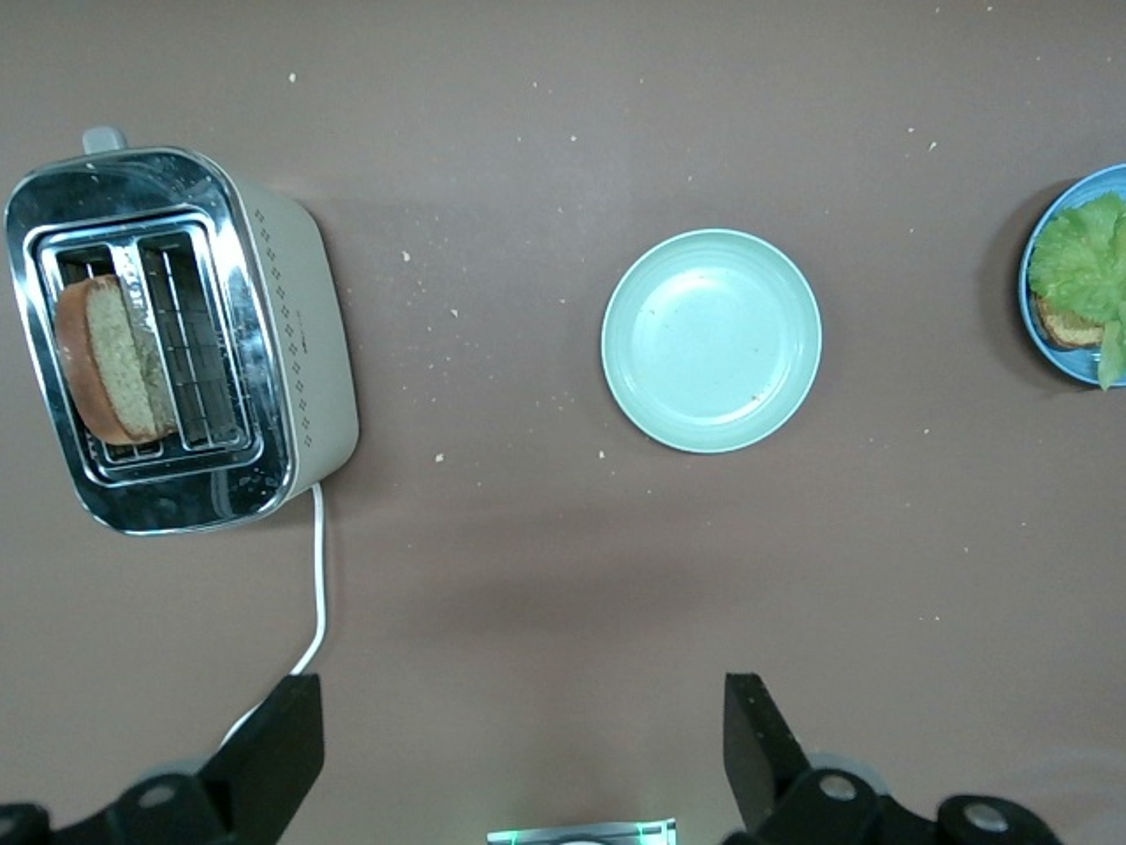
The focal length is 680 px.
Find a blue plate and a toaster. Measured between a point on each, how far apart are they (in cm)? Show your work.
Blue plate: at (713, 321), depth ≈ 61.8 cm
Toaster: at (217, 259), depth ≈ 42.9 cm
Offset across the image ≈ 35.4 cm
Depth offset = 61.8 − 42.9 = 18.9 cm
Straight-line distance = √(offset across the image² + depth offset²) = √(35.4² + 18.9²) = 40.1 cm
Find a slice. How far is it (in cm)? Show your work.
Position in the image: (111, 361)
Edge pixels: (89, 278), (132, 444)
Apparent size = √((132 − 89)² + (444 − 278)²) = 171 px
Actual size ≈ 10.0 cm
Depth = focal length × actual size / apparent size = 680 × 10.0 / 171 = 39.8 cm
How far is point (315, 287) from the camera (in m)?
0.54
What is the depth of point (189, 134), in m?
0.58
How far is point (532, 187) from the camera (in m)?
0.60
